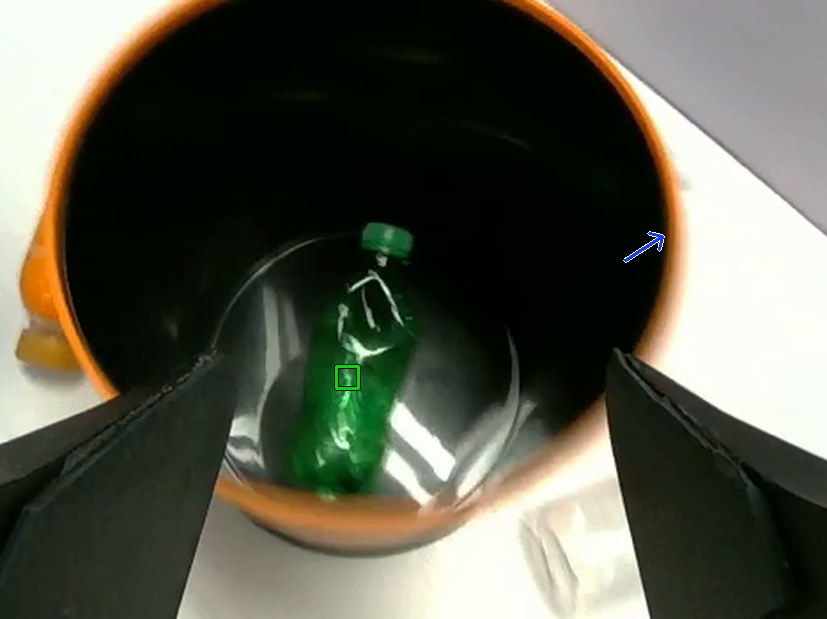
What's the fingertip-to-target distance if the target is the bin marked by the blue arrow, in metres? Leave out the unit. 0.143
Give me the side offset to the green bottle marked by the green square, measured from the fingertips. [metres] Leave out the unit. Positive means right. -0.058
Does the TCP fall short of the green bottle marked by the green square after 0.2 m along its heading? No
